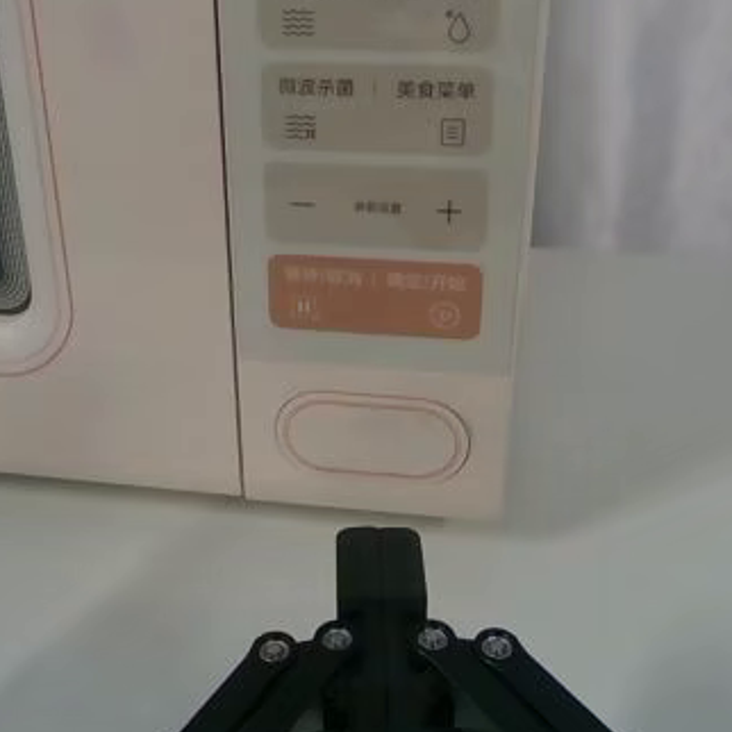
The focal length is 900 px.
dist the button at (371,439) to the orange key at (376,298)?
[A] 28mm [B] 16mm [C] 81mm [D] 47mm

D

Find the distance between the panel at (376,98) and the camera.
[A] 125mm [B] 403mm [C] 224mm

C

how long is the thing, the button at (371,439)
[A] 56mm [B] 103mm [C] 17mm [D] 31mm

A

